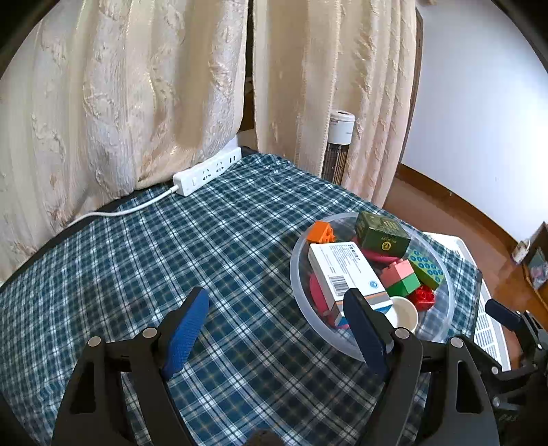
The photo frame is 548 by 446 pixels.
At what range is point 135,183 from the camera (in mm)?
363

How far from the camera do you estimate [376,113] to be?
89.3 cm

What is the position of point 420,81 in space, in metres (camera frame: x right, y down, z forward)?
(1.614, -1.659, 1.445)

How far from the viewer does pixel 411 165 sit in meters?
2.07

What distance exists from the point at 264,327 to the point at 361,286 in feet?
0.36

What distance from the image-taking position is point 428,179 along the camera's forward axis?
1960 mm

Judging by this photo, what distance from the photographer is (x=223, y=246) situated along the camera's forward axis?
0.972ft

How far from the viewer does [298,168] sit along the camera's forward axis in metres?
0.48

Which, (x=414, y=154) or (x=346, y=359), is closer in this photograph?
(x=346, y=359)

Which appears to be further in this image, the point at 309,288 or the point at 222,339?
the point at 309,288

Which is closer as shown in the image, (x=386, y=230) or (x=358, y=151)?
(x=386, y=230)

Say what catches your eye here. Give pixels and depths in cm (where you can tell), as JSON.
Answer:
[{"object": "dark green box", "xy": [382, 233], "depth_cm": 23.8}, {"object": "white medicine box", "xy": [346, 271], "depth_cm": 21.4}, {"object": "clear plastic bowl", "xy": [445, 309]}, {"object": "small white jar", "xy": [404, 312], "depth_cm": 19.7}, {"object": "white power strip", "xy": [206, 173], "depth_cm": 41.6}]

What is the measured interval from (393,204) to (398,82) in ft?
3.73

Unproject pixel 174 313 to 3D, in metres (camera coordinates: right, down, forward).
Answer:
(-0.046, 0.037, 0.083)

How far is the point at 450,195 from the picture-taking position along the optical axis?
5.932 feet

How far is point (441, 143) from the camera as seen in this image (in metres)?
1.64

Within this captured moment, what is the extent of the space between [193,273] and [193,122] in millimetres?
294

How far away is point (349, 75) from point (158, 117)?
0.72 m
